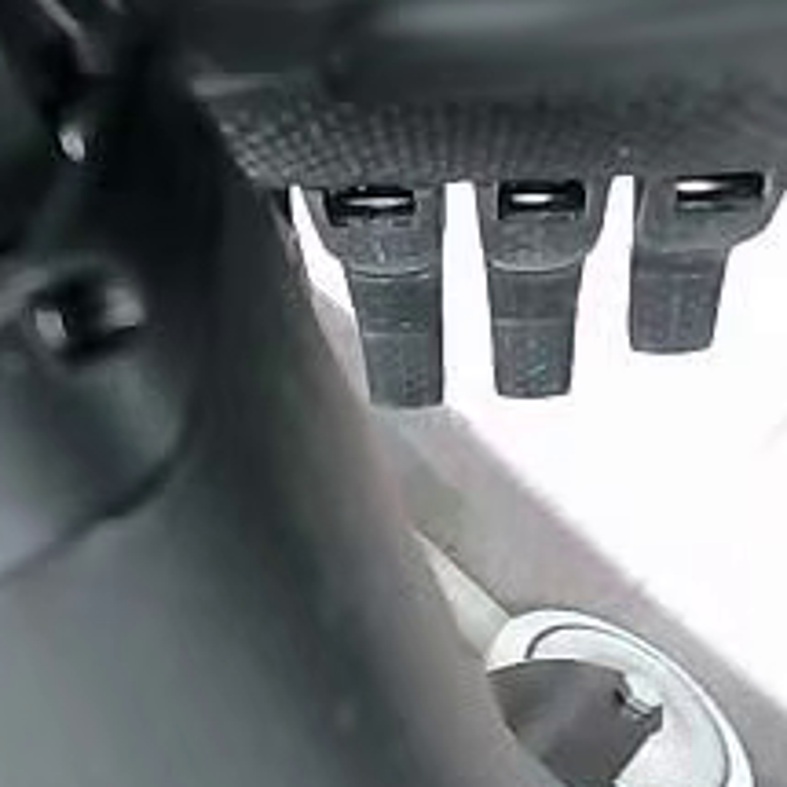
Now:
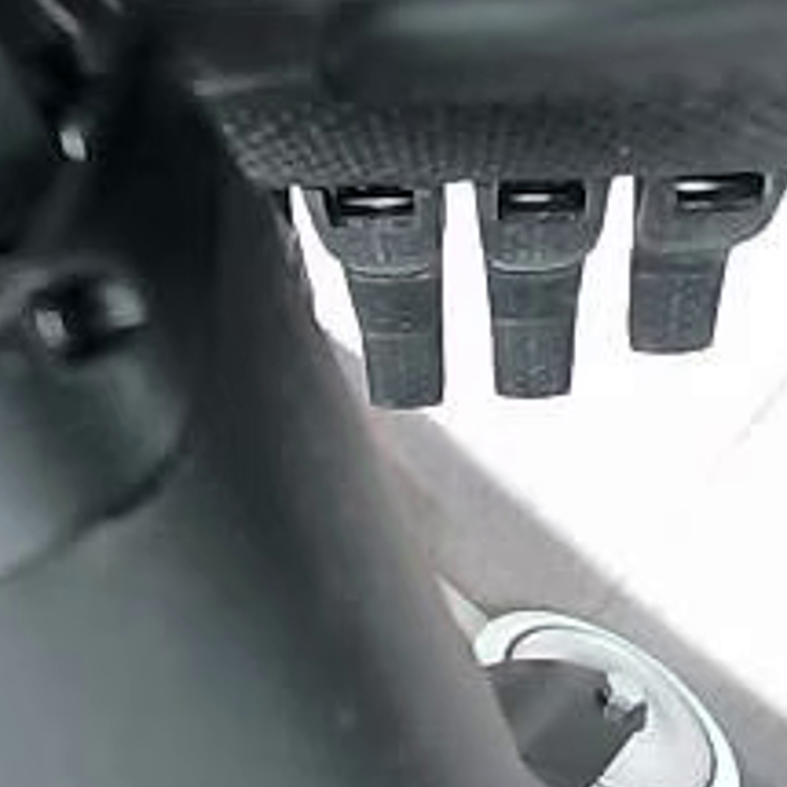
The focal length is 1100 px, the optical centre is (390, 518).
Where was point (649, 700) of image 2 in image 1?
[666, 703]
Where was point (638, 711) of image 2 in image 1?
[655, 713]
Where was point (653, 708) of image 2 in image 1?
[669, 710]
